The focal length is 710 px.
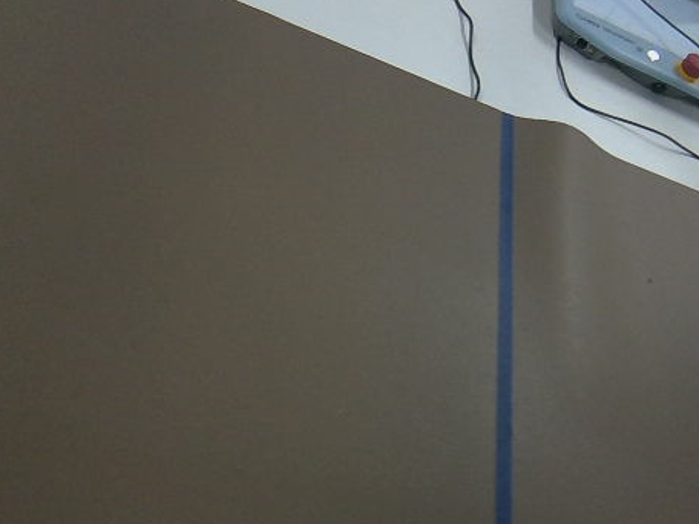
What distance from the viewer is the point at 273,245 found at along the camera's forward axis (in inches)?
16.21

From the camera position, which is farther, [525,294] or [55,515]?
[525,294]

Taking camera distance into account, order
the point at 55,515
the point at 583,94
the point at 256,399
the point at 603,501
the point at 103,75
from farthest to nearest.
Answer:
the point at 583,94, the point at 103,75, the point at 603,501, the point at 256,399, the point at 55,515

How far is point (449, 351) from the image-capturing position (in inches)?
16.32

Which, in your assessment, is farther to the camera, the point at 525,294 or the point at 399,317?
the point at 525,294

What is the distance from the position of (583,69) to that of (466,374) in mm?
528

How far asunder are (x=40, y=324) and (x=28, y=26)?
193mm

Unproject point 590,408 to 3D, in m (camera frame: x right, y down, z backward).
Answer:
(0.149, 0.090, -0.428)

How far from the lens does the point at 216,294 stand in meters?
0.38

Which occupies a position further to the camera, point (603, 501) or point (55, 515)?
point (603, 501)

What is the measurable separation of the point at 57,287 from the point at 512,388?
0.25m

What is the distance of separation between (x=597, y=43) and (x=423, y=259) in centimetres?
48.5

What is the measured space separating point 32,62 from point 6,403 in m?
0.20

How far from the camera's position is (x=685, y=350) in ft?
1.58

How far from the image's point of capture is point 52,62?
427mm

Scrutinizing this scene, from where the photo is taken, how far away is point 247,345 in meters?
0.37

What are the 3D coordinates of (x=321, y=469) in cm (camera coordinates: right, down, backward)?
(-1.4, 10.3, -35.2)

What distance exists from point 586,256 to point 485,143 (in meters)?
0.11

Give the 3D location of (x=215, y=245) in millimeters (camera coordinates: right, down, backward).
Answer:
(-73, -9, -399)

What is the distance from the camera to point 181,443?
337 millimetres

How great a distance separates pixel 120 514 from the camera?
312mm

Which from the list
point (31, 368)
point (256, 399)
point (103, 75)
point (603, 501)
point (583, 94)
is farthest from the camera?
point (583, 94)

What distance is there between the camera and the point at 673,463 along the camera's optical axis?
0.43 metres
